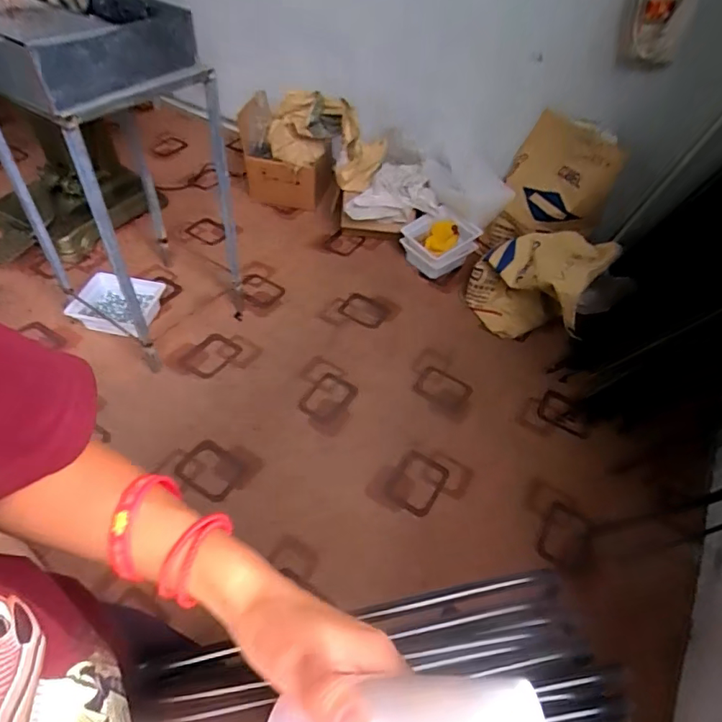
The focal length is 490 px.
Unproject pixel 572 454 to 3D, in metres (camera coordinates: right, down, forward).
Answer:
(0.695, 0.308, 1.592)

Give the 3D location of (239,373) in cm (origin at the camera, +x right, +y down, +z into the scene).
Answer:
(-41.0, 4.2, 163.3)

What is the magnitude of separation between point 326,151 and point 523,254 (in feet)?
3.028

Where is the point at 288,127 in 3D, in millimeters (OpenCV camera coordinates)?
(-303, -978, 2033)

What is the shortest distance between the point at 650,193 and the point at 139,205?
6.796 feet

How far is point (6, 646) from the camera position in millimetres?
193

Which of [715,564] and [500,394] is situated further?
[500,394]

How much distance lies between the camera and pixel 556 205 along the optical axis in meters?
1.835

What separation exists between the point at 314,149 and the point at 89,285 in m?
1.036

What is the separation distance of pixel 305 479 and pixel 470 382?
0.670 m

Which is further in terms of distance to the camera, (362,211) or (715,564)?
(362,211)

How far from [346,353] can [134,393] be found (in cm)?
73.5

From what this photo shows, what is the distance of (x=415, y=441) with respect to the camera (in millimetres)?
1522

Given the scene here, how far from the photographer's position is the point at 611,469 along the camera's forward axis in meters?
1.518

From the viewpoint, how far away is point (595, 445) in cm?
156.8

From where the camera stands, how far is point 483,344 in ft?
5.925

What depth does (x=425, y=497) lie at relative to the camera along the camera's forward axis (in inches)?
54.70

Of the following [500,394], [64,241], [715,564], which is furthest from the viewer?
[64,241]

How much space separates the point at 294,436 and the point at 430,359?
0.566m

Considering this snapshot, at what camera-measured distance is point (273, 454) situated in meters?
1.426

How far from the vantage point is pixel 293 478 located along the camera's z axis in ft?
4.552

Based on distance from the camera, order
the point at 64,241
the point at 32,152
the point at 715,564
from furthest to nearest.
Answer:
the point at 64,241 > the point at 32,152 > the point at 715,564

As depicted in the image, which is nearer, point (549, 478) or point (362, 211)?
point (549, 478)
